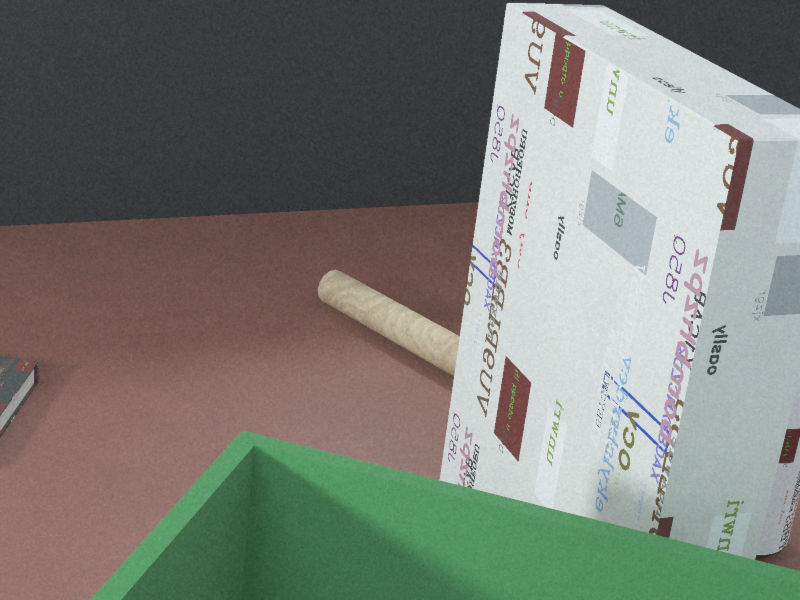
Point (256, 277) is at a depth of 1125 millimeters.
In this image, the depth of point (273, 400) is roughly 951 millimeters.
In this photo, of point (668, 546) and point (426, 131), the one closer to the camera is point (668, 546).
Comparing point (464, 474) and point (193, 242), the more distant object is point (193, 242).
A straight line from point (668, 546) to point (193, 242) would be 711 millimeters long.
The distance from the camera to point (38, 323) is 1013 millimeters.
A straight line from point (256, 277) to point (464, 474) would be 369 millimeters long.
